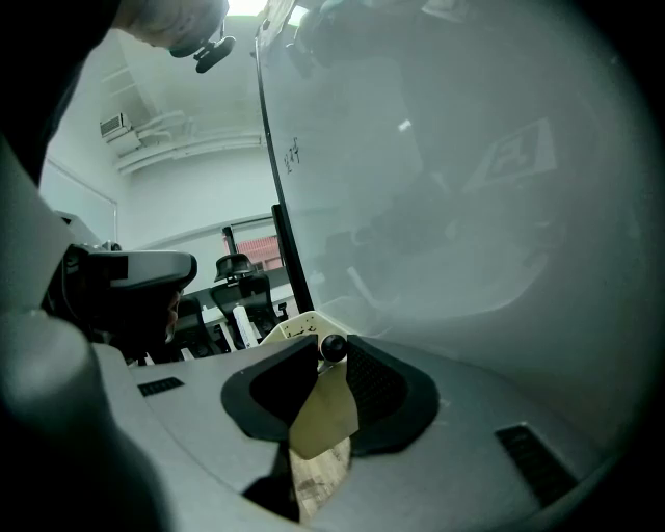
[request] Checking: how far is the spot at (211, 250) from my camera right now?
[reply] Approx. 1.88 m
[request] Can you tell me which is farther away, the cream tray wall located at (290, 328) or the whiteboard marker located at (333, 349)?
[reply] The cream tray wall
[request] What's the distance from my viewpoint to the spot at (349, 328)?
[reply] Approx. 0.15 m
[request] What's the distance to the spot at (260, 210) from the camera position?
[reply] Approx. 2.11 m
[request] What depth would a depth sensor at the camera report for the spot at (295, 350)?
[reply] Approx. 0.08 m
[request] How far into the scene is the spot at (293, 188), counting from the camera?
[reply] Approx. 0.17 m
